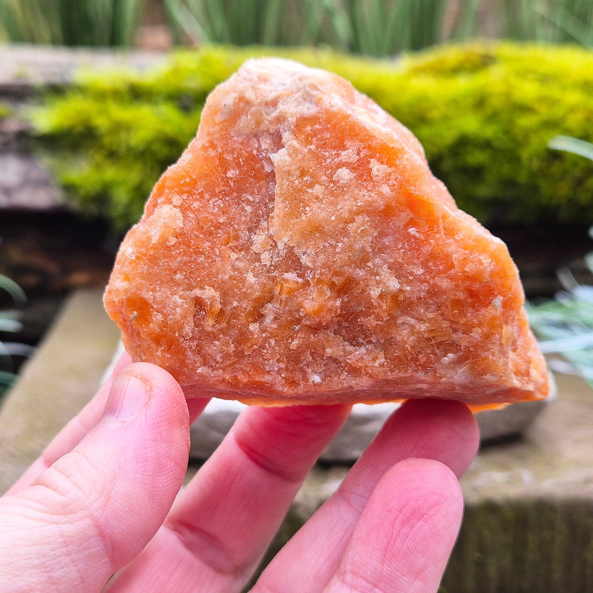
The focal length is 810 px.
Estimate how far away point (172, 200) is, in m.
0.177
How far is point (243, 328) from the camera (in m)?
0.178
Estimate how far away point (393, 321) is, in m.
0.176
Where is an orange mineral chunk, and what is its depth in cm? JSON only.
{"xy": [318, 260], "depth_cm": 17.4}
